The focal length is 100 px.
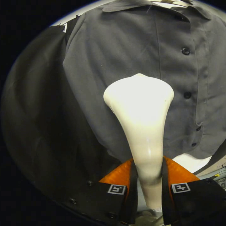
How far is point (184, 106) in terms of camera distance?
163 mm

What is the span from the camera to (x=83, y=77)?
0.632 feet

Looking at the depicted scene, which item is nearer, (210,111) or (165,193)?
(165,193)

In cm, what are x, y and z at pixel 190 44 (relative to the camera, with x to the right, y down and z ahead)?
(11.3, -14.2, 9.9)

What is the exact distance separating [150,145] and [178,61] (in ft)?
0.518

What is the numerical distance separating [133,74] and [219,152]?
1.737ft

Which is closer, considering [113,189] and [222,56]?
[113,189]

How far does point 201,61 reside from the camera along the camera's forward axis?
4.37 inches

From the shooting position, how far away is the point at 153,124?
0.113 m

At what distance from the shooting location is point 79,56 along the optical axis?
17.1 centimetres

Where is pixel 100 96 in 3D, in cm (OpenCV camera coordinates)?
(-2.6, -3.8, 20.8)

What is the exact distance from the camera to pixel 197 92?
0.465 ft

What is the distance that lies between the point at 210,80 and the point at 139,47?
15.7cm

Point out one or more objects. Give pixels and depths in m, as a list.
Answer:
- button placket (187,94): 0.150 m
- dark grey buttoned shirt (121,59): 0.157 m
- white garment steamer (141,125): 0.115 m

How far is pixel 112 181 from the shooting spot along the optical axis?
80mm

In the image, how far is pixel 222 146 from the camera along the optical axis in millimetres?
227

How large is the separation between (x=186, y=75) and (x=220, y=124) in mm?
209
